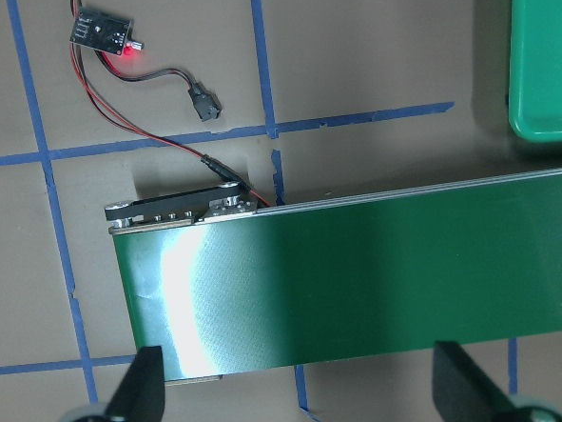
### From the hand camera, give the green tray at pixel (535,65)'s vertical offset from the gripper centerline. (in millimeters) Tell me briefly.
Approximately 154 millimetres up.

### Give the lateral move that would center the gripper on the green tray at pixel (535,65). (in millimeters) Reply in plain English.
258 millimetres to the right to line up with the green tray at pixel (535,65).

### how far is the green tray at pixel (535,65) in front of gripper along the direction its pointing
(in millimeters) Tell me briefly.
Close to 297 millimetres.

